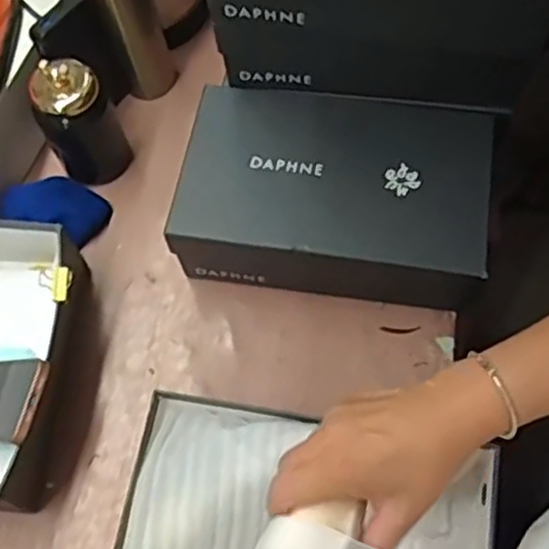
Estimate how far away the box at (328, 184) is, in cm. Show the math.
Opposite edges: (178, 176), (487, 214)
Physical span ≈ 31.7 cm
Apparent span = √((487 - 178)² + (214 - 176)²) = 311 px
Focal length ≈ 730 px
Depth = focal length × physical span / apparent span = 730 × 31.7 / 311 = 74.4 cm
